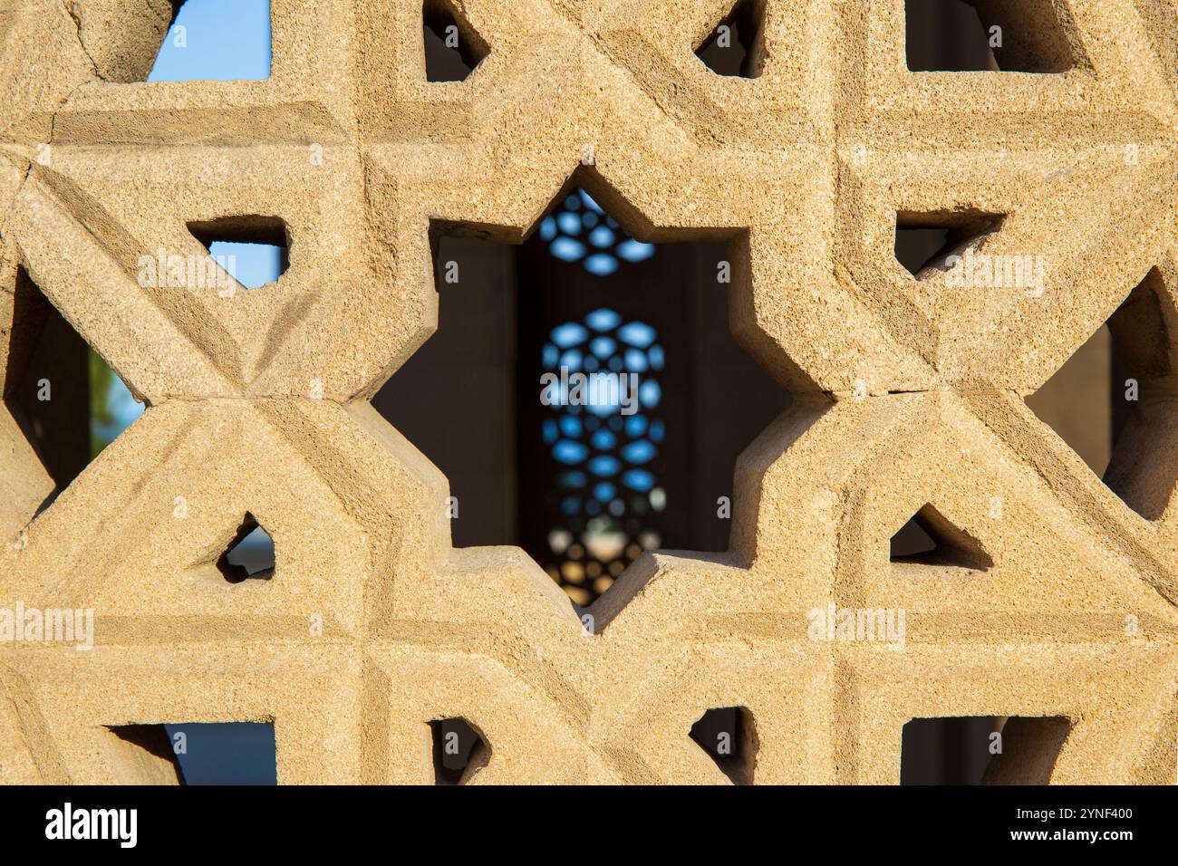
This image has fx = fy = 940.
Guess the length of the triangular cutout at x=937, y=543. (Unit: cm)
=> 6.3 cm.
